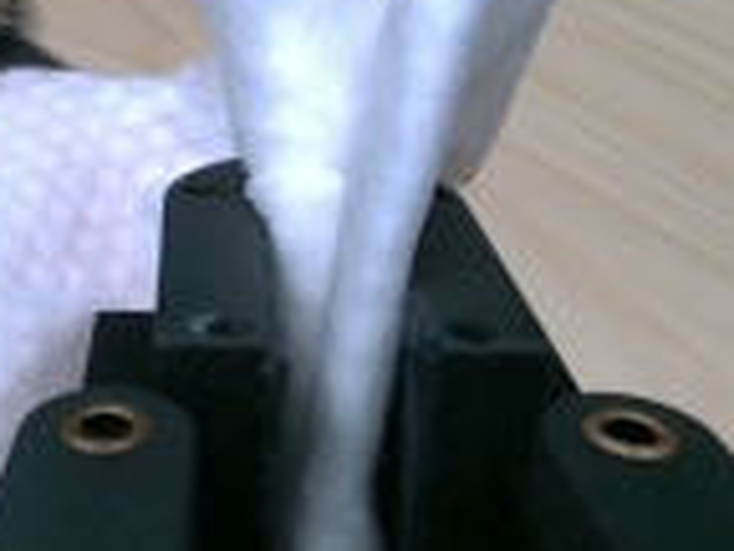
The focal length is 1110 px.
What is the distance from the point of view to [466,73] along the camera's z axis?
9.1cm

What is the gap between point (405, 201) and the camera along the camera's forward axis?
0.087 m

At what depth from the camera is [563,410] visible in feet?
0.241

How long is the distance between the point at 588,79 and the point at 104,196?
271 mm

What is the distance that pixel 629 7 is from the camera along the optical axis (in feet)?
1.253

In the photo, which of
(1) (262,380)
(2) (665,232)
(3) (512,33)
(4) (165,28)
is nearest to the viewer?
(1) (262,380)

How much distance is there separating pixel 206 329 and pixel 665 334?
0.226m

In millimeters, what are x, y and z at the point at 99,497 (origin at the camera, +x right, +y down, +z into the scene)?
(-15, 12, 61)

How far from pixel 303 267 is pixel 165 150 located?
3.1 centimetres

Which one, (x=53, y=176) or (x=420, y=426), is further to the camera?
(x=53, y=176)

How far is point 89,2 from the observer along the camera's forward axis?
15.34 inches

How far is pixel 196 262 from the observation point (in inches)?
3.27

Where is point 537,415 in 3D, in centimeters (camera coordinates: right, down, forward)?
(1.0, 0.9, 7.3)

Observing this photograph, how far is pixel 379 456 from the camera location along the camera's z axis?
86 mm

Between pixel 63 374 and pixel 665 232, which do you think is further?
pixel 665 232

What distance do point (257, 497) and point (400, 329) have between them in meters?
0.018

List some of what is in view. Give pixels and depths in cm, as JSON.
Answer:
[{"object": "wipe", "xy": [389, 68], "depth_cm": 8.9}]

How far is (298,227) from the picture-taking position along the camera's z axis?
0.091 metres
